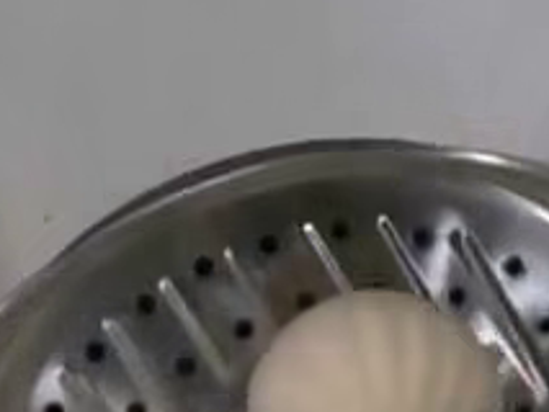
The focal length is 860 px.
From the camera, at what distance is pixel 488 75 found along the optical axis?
0.439 metres

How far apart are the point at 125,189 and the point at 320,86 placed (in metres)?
0.111

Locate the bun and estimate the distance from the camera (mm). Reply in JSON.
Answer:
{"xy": [377, 382], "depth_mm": 232}

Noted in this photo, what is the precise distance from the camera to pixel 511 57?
0.438m

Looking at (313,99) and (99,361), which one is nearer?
(99,361)

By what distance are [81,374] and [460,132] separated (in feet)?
0.815

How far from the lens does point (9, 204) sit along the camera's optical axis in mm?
435

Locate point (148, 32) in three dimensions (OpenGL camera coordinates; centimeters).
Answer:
(-6.0, 8.4, -43.2)

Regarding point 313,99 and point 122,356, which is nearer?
point 122,356

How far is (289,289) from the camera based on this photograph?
27.1 cm

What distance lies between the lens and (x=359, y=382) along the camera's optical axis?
0.232 meters

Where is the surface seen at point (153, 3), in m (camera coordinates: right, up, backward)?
(-0.057, 0.098, -0.431)

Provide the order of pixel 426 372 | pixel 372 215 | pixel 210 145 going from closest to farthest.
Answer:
pixel 426 372
pixel 372 215
pixel 210 145

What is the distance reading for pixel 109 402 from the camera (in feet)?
0.894

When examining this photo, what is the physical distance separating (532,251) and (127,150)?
232 millimetres

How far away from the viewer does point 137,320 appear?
26.9cm

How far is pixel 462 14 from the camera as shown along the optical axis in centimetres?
43.6

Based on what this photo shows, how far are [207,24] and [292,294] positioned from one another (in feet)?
0.665
